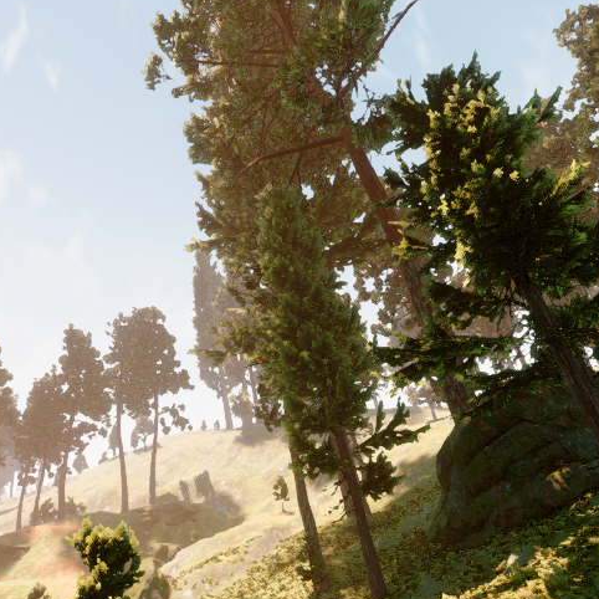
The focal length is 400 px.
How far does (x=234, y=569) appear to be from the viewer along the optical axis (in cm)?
2928

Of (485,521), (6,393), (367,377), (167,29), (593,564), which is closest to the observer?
(593,564)

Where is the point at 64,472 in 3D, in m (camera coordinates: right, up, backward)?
(-35.28, -25.98, -55.39)

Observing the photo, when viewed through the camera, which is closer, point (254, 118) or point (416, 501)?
point (416, 501)

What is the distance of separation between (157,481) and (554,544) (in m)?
73.2

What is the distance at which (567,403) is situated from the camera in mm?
18230

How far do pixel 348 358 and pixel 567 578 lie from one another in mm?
12099

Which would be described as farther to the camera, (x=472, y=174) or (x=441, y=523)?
(x=441, y=523)

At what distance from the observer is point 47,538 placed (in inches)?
1827

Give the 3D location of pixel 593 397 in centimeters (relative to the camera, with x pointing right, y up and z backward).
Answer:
(791, -269, -1121)

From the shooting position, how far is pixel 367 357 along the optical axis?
887 inches

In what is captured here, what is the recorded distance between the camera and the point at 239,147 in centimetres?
3543

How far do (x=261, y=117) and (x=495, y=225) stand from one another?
3352 centimetres

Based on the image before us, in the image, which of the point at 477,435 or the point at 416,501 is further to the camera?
the point at 416,501

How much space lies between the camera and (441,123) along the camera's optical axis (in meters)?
12.8

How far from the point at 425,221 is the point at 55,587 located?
152 ft

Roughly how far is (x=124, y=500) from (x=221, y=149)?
55.6 metres

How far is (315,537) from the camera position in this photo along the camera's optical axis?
23.9 m

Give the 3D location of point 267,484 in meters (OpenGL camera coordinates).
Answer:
(-5.47, -31.19, -64.64)

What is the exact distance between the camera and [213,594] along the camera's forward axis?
2688 centimetres

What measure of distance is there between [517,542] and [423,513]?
546 inches

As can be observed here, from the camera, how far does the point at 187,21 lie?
90.2 ft

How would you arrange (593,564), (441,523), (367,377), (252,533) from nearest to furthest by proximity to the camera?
1. (593,564)
2. (441,523)
3. (252,533)
4. (367,377)
